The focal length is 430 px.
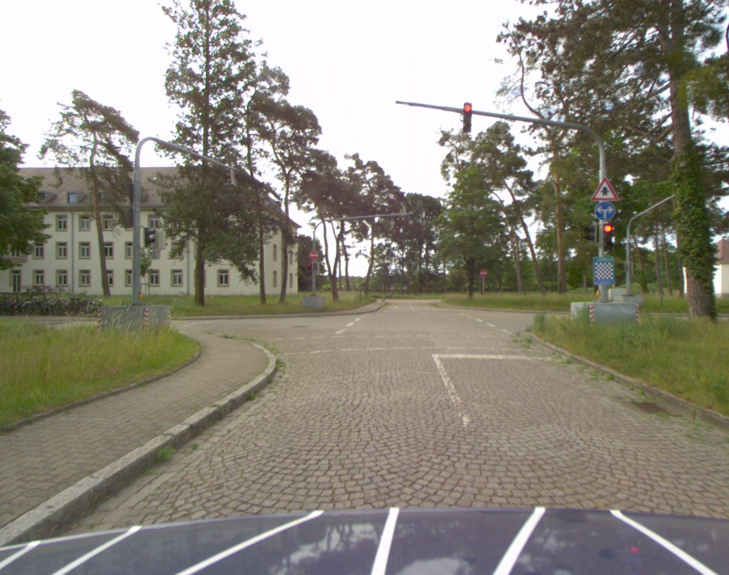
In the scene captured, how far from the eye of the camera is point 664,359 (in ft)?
25.4

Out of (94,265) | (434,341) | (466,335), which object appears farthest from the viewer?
(94,265)

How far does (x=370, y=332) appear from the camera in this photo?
16526 mm

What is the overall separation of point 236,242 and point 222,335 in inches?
437

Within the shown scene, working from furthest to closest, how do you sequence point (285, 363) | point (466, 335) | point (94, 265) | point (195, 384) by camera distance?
1. point (94, 265)
2. point (466, 335)
3. point (285, 363)
4. point (195, 384)

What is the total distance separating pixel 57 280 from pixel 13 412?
62534 mm

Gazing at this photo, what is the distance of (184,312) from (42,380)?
67.9 ft

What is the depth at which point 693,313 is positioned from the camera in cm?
1266

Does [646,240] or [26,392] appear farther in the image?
[646,240]

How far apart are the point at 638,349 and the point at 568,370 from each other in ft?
4.61

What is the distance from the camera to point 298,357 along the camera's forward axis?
37.4 ft

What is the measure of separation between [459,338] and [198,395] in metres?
9.19

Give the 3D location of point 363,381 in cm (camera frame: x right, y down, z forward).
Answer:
(2, 173, 789)

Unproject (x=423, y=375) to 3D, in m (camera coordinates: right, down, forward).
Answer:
(1.16, 1.67, 8.08)

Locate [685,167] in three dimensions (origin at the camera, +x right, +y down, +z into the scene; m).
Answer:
(10.17, -3.79, 12.91)

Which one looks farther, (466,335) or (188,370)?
(466,335)

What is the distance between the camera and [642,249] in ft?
239

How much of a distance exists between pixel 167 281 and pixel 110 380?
53.2 meters

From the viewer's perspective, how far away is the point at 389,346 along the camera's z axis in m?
12.4

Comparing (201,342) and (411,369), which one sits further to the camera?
(201,342)

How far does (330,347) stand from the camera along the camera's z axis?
504 inches

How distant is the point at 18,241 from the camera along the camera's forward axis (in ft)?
99.6

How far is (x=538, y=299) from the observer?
109 feet
